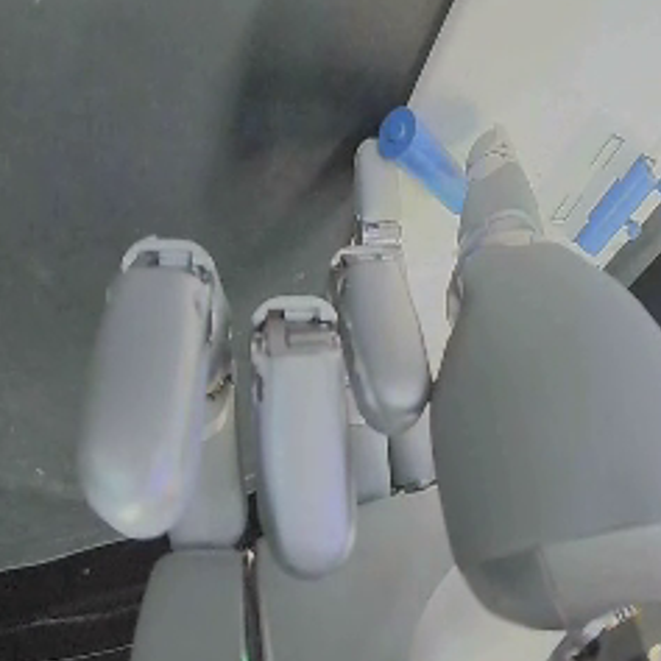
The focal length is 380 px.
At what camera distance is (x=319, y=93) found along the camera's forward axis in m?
0.11

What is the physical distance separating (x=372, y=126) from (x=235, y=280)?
7.2cm

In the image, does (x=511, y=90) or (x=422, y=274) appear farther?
(x=422, y=274)

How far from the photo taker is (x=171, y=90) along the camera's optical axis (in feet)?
0.30

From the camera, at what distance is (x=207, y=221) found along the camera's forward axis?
127 mm

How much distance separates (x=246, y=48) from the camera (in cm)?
9.0

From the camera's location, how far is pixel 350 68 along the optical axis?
103 millimetres

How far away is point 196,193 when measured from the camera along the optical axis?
0.12m

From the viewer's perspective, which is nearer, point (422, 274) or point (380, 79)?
point (380, 79)

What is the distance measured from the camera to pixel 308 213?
0.465 ft

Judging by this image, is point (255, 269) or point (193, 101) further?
point (255, 269)

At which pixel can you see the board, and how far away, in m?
(561, 15), 0.096 m

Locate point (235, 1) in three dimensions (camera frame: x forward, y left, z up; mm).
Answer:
(80, 28, 62)

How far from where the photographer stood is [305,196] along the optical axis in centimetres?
13.5

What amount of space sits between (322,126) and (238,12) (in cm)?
4.2

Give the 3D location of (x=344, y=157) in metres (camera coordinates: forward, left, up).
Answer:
(0.128, -0.003, 0.048)

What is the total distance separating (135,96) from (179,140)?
1.7cm

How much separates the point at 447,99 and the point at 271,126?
60mm
